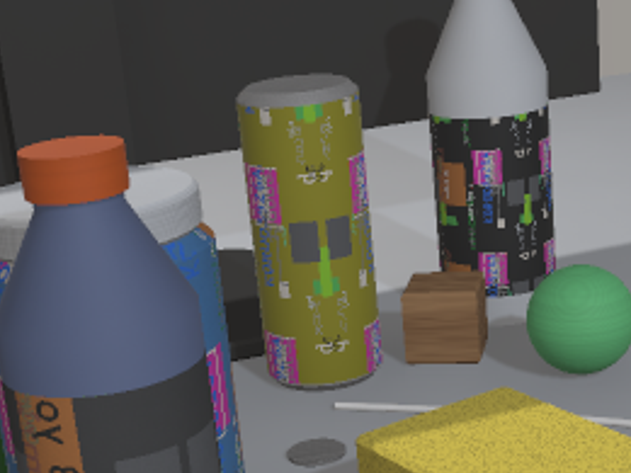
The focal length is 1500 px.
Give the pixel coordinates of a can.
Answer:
(311,229)

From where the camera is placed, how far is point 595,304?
634 millimetres

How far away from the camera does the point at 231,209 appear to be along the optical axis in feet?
3.330

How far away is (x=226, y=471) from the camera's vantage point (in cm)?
52.4

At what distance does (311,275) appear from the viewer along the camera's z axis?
2.142ft

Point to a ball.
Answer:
[581,318]

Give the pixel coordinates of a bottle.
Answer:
(491,141)

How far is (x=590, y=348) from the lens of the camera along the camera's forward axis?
63.6 cm

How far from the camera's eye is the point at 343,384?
2.194 ft
